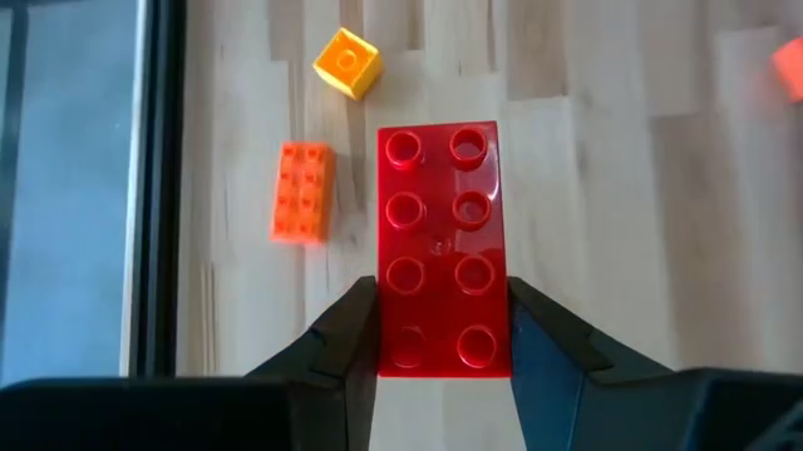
In comparison to the red eight-stud rectangular plastic brick at pixel (442, 231), how is the small yellow single-stud brick at pixel (346, 64) placed relative to the camera: closer or farther?

farther

Would the small yellow single-stud brick at pixel (346, 64) turn out narrow enough for fingers spreading to 2 centimeters?

no

For the orange brick at pixel (299, 226) to end up at the red eight-stud rectangular plastic brick at pixel (442, 231), does it shift right or left?

right

is the small yellow single-stud brick at pixel (346, 64) down or up from the red eight-stud rectangular plastic brick at pixel (442, 231) in the photo? one word answer

up

Would a 1 centimeter gap between the fingers be too small for the orange brick at pixel (299, 226)?

yes

Is the red eight-stud rectangular plastic brick at pixel (442, 231) small enough across to fit between gripper fingers set to 4 centimeters?

yes

What depth direction, closer to the camera or farther from it, takes the orange brick at pixel (299, 226) to the red eight-stud rectangular plastic brick at pixel (442, 231)?

closer

Is the small yellow single-stud brick at pixel (346, 64) down or up from the orange brick at pixel (299, 226) as it appears in the image?

up

